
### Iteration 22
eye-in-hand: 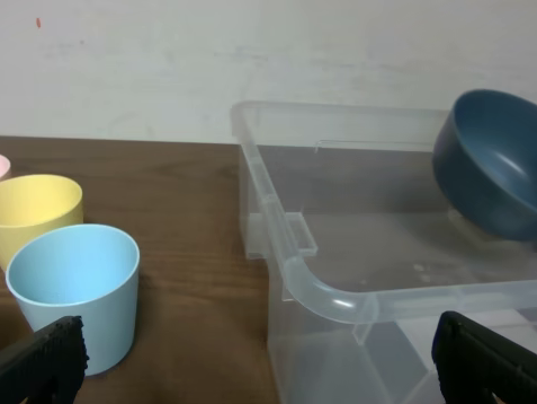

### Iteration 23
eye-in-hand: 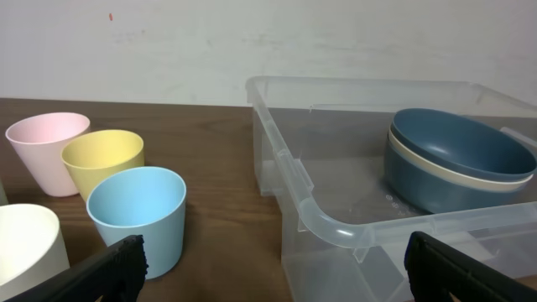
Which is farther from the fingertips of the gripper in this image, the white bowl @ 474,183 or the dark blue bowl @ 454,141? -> the dark blue bowl
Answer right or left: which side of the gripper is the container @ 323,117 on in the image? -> right
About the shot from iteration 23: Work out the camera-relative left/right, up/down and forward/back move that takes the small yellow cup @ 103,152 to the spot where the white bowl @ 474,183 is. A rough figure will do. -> right by 42 cm, down by 4 cm, back by 1 cm
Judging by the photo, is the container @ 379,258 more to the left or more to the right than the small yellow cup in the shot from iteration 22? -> right
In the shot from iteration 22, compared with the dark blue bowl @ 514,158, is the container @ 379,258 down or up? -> down
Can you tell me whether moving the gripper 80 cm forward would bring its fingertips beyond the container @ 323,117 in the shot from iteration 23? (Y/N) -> Y
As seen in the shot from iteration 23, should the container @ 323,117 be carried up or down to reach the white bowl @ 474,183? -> down
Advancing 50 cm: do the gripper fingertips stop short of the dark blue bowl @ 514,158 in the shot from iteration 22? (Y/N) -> N
